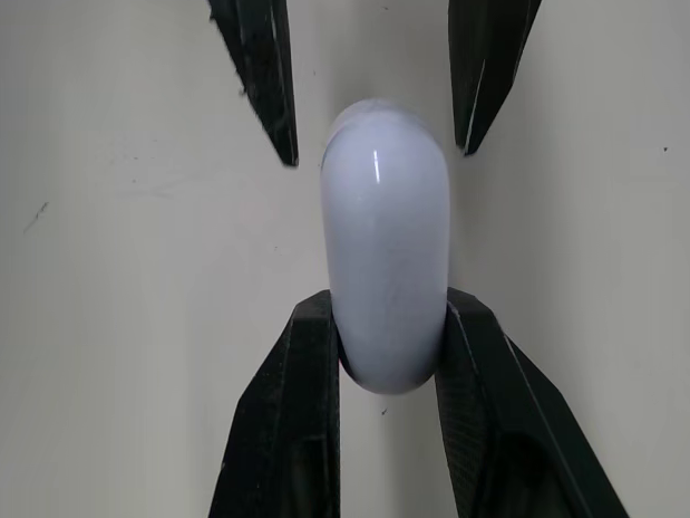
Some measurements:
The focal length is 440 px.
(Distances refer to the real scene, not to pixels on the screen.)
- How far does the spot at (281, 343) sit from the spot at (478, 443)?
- 1.3 inches.
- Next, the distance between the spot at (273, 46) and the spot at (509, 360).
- 2.7 inches.
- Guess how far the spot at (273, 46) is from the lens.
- 3.2 inches.
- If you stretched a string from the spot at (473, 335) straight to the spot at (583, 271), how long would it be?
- 5.2 inches.
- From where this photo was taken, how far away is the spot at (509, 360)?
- 2.6 inches.
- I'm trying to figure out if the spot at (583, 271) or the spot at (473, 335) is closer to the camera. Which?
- The spot at (473, 335).
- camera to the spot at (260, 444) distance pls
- 2.4 inches.
